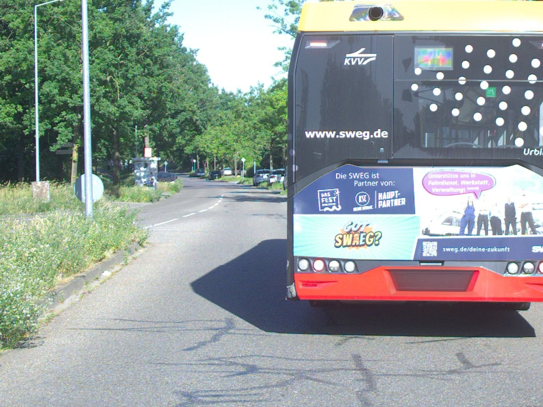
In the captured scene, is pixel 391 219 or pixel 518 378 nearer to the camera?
pixel 518 378

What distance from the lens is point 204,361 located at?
1007 cm

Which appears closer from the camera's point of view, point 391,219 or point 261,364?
point 261,364

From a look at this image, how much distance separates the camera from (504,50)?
10451 mm

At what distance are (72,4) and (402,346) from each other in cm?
5090

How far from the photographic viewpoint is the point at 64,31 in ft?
181

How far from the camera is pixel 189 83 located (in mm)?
66116

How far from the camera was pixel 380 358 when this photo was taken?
10322 millimetres

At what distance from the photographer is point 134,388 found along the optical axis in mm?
8981

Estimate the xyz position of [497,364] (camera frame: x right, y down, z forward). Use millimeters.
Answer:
(1830, 1300, 10124)

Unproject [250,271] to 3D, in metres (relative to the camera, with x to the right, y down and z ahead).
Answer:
(-0.32, 1.02, 18.88)

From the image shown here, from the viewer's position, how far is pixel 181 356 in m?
10.3

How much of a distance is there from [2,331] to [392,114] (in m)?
3.68

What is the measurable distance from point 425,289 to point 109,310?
4299 mm

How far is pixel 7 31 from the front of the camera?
202ft

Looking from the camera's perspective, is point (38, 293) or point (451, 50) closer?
point (451, 50)

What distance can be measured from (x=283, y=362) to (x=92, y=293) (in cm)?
558

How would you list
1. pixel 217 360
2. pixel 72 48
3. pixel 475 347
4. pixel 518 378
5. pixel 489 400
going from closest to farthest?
pixel 489 400 → pixel 518 378 → pixel 217 360 → pixel 475 347 → pixel 72 48

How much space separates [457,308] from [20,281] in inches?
164

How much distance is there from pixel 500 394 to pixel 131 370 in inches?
109

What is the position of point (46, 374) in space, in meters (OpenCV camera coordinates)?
(-1.67, 1.26, 9.38)

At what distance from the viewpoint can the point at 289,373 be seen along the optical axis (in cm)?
947

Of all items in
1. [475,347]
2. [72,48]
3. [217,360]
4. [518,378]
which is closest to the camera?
[518,378]
